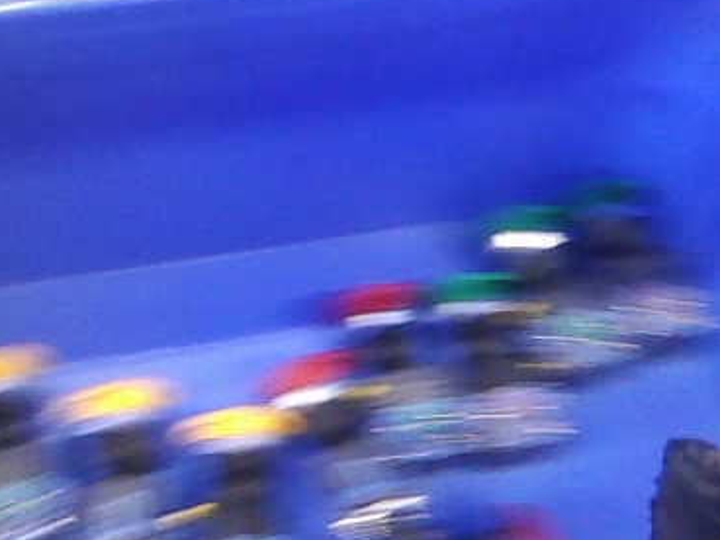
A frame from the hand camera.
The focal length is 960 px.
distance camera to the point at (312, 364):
0.378 m
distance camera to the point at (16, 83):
0.319 m
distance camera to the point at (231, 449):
0.364 m
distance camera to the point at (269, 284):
0.431 m
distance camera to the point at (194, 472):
0.366 m
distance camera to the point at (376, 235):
0.448 m
